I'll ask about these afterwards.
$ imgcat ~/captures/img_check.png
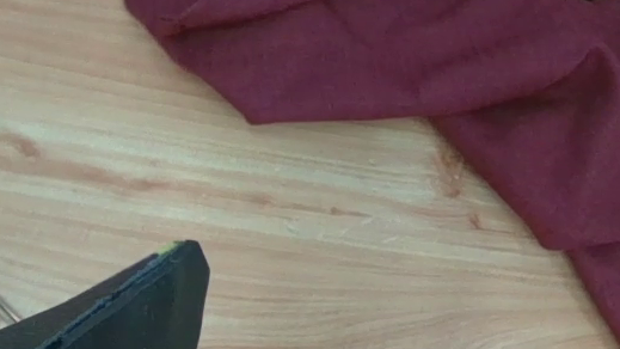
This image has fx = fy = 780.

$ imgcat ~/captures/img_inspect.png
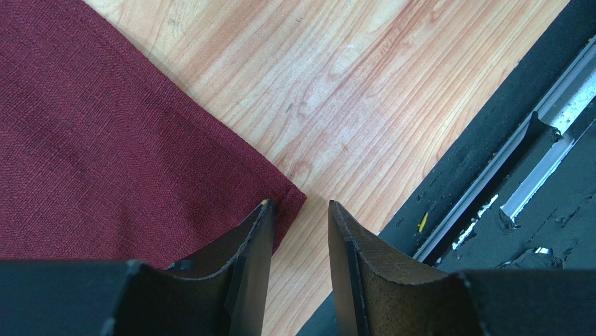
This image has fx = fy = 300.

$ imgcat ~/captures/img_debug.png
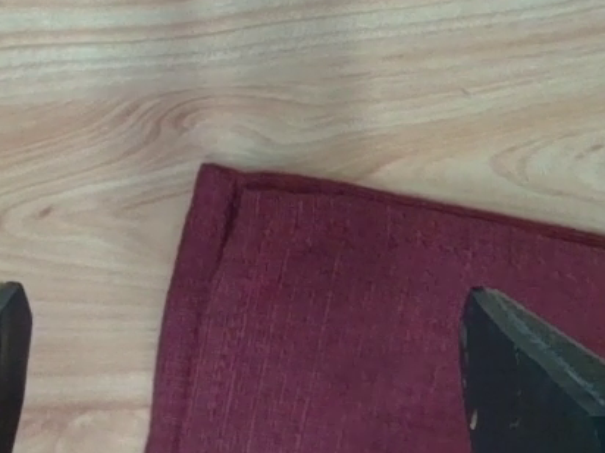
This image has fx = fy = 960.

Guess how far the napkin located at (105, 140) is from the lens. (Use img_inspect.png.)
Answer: Its depth is about 0.137 m.
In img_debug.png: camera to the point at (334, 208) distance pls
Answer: The camera is 0.208 m from the point at (334, 208).
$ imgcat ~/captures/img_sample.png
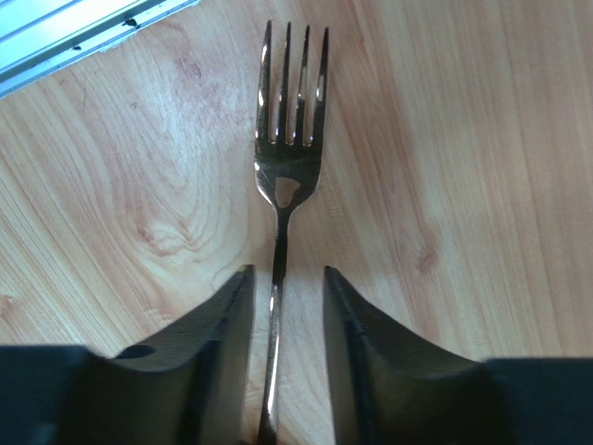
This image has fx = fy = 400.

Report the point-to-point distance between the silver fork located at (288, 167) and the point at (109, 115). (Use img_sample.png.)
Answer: My estimate is 0.065 m.
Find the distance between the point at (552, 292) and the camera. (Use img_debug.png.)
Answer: It's about 0.205 m away.
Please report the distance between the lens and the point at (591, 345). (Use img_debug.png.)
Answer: 0.205 m.
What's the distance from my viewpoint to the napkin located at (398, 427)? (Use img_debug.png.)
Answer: 0.214 m from the camera.
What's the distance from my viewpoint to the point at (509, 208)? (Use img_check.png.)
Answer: Close to 0.414 m.
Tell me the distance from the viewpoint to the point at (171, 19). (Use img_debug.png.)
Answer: It's 0.207 m away.
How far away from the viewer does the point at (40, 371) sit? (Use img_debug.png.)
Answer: Maybe 0.225 m.
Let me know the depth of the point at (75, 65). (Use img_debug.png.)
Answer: It's roughly 0.212 m from the lens.
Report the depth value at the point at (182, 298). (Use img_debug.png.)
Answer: Estimated at 0.217 m.
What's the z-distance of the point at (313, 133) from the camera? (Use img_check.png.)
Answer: 0.409 m or so.
